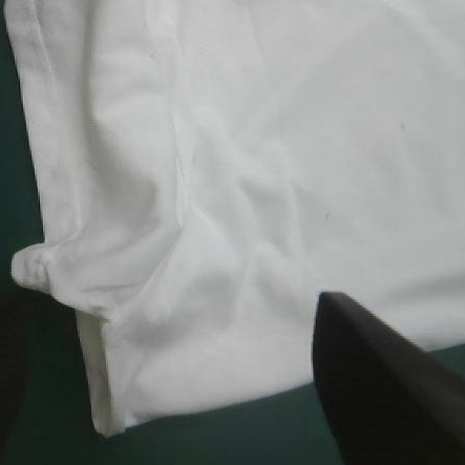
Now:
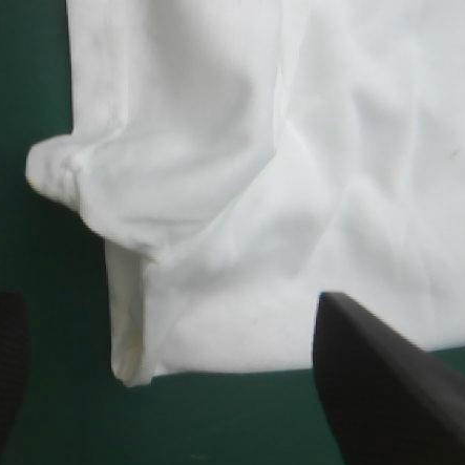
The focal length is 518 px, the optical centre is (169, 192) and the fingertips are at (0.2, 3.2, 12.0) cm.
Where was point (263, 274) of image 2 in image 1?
[201, 328]
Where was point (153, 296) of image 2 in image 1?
[111, 349]
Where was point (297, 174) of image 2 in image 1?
[209, 246]
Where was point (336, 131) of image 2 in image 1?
[233, 211]
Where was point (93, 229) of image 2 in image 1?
[61, 301]
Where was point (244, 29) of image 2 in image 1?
[148, 151]
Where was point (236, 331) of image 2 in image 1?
[186, 377]
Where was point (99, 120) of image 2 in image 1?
[62, 229]
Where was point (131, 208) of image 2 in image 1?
[85, 281]
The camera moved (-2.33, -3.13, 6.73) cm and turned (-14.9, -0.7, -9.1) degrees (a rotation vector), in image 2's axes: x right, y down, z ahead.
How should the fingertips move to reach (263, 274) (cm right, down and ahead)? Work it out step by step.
Same point in image 1: (201, 328)
Lens distortion: small
Corrected for the turn = (201, 328) rotated by (14.9, 0.7, 9.1) degrees = (195, 195)
Parallax in y = 195 − 274 = -79 px
Pixels from centre = 195 − 192 = 3 px
Depth = (focal length × move down − pixels from centre × move ahead) ÷ parallax = (518 × (-3.13) − 3 × 6.73) ÷ (-79) = (-1621.34 − 20.19) ÷ (-79) = -1641.53 ÷ (-79) = 20.8 cm
Right of the camera = (x − centre x) × depth ÷ focal length = (263 − 169) × 20.8 ÷ 518 = 3.8 cm
Down from the camera = (y − centre y) × depth ÷ focal length = (274 − 192) × 20.8 ÷ 518 = 3.3 cm
Offset = (right, down, depth) − fingertips = (3.8, 3.3, 20.8) − (0.2, 3.2, 12.0) = (3.6, 0.1, 8.8) cm
Between the fingers? no
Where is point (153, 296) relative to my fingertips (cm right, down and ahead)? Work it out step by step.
Same point in image 1: (111, 349)
Lens distortion: small
Corrected for the turn = (111, 349) rotated by (14.9, 0.7, 9.1) degrees = (107, 200)
Parallax in y = 200 − 296 = -96 px
Pixels from centre = 200 − 192 = 8 px
Depth = (focal length × move down − pixels from centre × move ahead) ÷ parallax = (518 × (-3.13) − 8 × 6.73) ÷ (-96) = (-1621.34 − 53.84) ÷ (-96) = -1675.18 ÷ (-96) = 17.4 cm
Right of the camera = (x − centre x) × depth ÷ focal length = (153 − 169) × 17.4 ÷ 518 = -0.5 cm
Down from the camera = (y − centre y) × depth ÷ focal length = (296 − 192) × 17.4 ÷ 518 = 3.5 cm
Offset = (right, down, depth) − fingertips = (-0.5, 3.5, 17.4) − (0.2, 3.2, 12.0) = (-0.7, 0.3, 5.4) cm
Between the fingers? no
